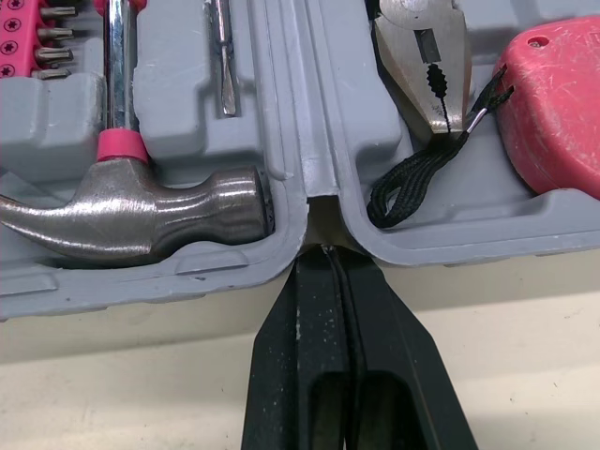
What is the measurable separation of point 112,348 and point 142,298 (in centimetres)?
2.6

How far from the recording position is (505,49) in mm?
106

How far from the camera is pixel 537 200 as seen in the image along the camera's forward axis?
0.309 feet

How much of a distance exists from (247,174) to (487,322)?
7.3cm

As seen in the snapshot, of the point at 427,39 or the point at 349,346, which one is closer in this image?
the point at 349,346

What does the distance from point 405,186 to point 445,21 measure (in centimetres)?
5.5

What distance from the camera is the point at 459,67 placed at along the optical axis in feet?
0.34

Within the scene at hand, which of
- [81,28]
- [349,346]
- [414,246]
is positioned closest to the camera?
[349,346]

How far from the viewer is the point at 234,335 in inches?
3.84

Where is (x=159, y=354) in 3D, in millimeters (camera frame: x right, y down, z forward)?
(-37, 33, 96)

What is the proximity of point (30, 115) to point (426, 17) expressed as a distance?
11.4 centimetres

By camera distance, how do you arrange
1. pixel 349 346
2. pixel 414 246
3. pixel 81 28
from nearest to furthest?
pixel 349 346, pixel 414 246, pixel 81 28

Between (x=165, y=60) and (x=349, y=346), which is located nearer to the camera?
(x=349, y=346)

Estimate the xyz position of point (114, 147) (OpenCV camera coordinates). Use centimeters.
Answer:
(-4.8, -2.1, 9.5)

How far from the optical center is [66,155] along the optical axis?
9.8 cm

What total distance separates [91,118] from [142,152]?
0.056 feet

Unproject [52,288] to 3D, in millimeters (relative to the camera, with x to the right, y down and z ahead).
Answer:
(-56, 14, 83)

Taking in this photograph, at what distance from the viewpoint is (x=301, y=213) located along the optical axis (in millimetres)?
86

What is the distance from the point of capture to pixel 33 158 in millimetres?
98

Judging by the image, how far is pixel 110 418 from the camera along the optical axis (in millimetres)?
91

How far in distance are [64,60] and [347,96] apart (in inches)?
3.36

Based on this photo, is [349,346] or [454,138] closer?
[349,346]

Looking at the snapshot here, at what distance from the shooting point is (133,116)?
4.00 inches
